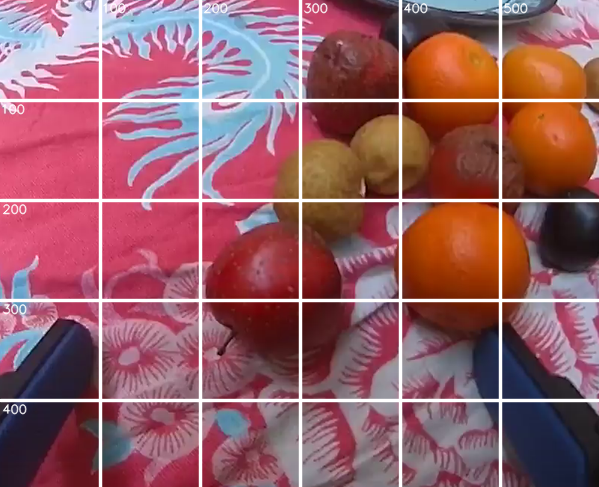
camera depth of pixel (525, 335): 11.7cm
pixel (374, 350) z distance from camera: 11.5cm
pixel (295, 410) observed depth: 10.7cm
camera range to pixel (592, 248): 11.2cm
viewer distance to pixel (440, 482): 9.9cm
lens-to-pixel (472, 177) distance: 11.5cm
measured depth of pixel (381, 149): 12.4cm
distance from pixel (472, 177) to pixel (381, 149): 2.7cm
